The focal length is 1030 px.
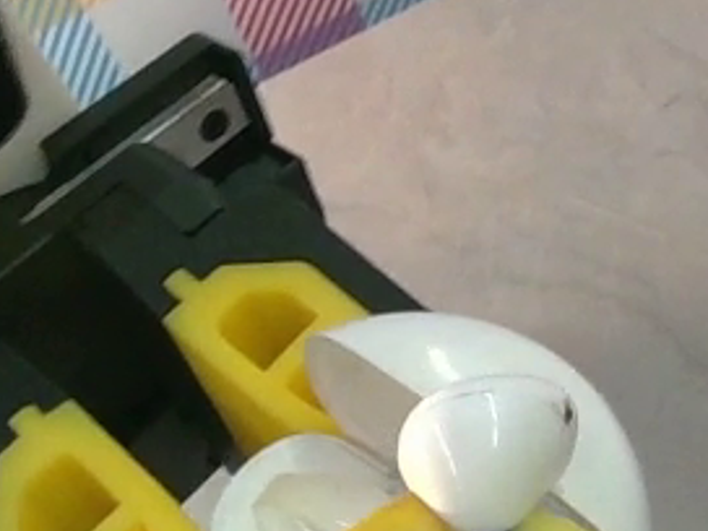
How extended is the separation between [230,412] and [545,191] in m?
0.400

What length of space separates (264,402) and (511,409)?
0.170 feet

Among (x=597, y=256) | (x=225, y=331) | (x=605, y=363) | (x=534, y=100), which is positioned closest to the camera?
(x=225, y=331)

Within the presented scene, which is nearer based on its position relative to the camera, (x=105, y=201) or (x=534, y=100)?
(x=105, y=201)

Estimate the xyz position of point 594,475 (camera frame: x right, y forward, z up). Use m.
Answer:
(0.024, 0.100, -0.020)

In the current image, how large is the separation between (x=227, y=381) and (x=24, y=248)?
35 mm

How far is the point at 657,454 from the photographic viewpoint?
397mm

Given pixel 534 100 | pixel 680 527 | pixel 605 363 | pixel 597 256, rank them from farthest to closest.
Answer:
pixel 534 100
pixel 597 256
pixel 605 363
pixel 680 527

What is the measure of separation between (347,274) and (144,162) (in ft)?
0.116

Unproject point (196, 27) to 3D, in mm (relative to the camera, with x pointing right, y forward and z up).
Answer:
(-111, 731, 170)

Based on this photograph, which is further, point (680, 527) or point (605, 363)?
point (605, 363)

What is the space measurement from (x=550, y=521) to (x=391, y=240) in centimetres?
45.3

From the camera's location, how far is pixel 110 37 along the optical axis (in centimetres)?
71.6

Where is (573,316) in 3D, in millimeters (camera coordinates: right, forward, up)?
(100, 461, -23)

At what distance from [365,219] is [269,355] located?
41.7 cm

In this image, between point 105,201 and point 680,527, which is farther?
point 680,527

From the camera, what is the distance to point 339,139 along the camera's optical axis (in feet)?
2.045

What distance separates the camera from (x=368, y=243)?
546mm

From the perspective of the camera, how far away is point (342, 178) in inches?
23.39

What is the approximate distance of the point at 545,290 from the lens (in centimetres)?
47.8

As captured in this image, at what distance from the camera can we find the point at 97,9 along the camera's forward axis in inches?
27.61

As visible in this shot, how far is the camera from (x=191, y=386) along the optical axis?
0.511 feet

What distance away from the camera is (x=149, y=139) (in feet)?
0.542
